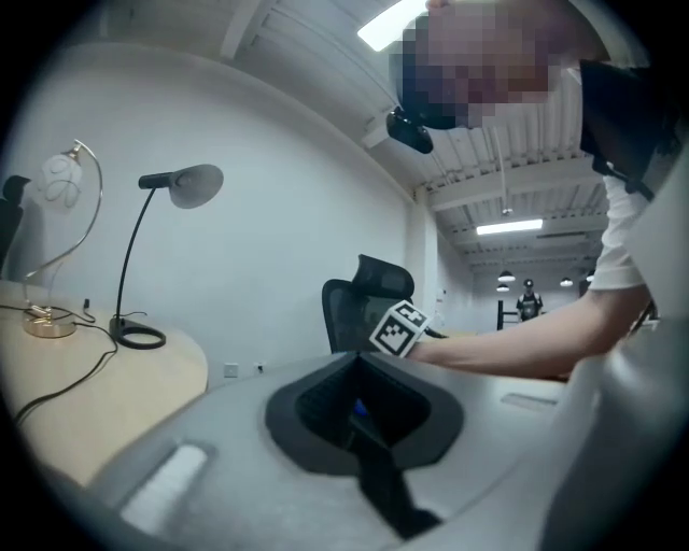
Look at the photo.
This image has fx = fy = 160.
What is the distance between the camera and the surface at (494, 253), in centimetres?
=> Approx. 384.3 centimetres.
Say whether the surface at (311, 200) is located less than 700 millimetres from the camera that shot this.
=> Nope.
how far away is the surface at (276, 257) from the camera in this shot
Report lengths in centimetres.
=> Approx. 102.3 centimetres.
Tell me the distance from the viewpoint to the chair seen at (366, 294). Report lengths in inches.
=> Approx. 25.3 inches.
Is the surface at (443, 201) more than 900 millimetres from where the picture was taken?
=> Yep.
